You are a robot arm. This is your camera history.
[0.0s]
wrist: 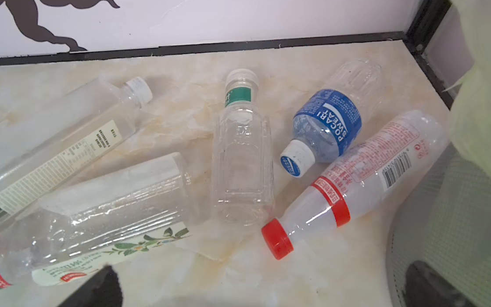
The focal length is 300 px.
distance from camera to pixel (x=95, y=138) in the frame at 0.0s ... 308 millimeters
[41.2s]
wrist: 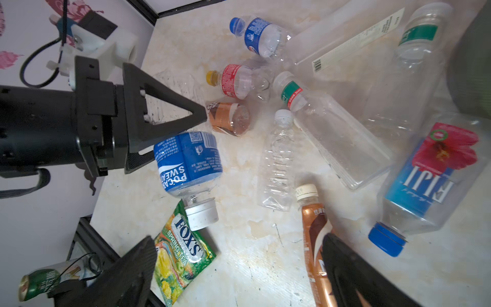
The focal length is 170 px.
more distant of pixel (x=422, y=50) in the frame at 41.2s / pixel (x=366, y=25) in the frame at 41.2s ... pixel (x=366, y=25) in the frame at 41.2s
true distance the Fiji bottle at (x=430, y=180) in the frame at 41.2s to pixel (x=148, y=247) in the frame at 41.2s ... 263 millimeters
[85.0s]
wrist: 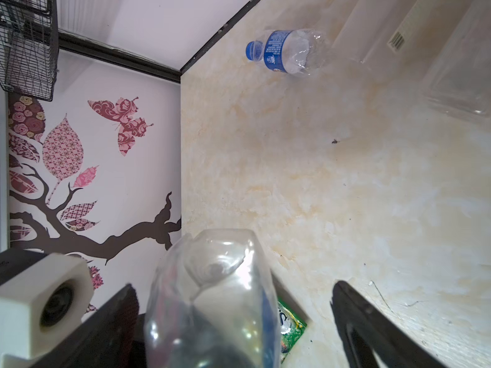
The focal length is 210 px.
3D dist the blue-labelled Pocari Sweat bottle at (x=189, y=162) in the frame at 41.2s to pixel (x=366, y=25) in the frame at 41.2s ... 301 millimeters
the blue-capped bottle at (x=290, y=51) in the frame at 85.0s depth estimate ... 298 millimeters
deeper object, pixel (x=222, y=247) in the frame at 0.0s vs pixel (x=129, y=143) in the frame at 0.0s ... pixel (x=129, y=143) in the frame at 0.0s
